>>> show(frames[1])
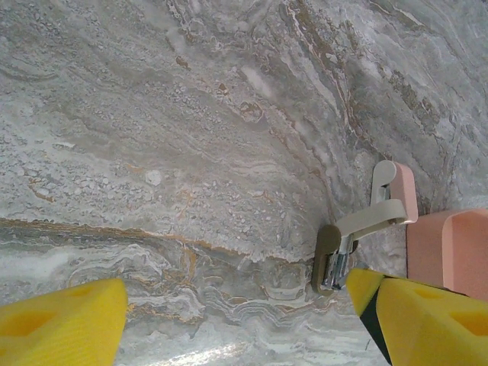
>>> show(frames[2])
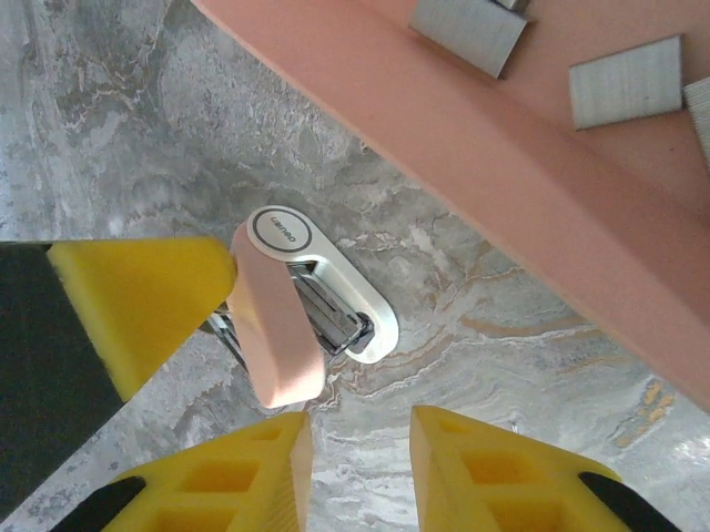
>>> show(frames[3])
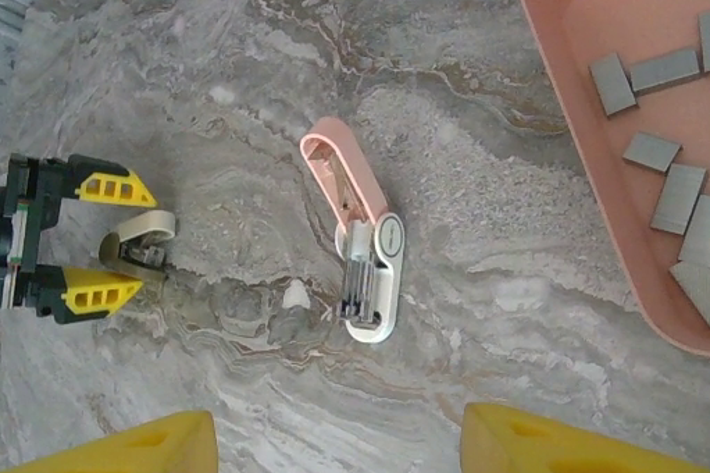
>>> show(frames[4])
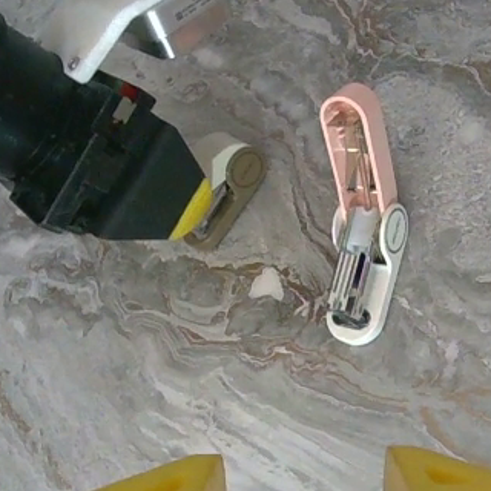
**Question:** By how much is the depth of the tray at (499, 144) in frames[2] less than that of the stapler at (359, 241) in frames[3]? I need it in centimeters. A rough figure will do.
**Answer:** 20 cm

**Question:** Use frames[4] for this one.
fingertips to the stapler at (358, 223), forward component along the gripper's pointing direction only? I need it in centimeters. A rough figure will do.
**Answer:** 19 cm

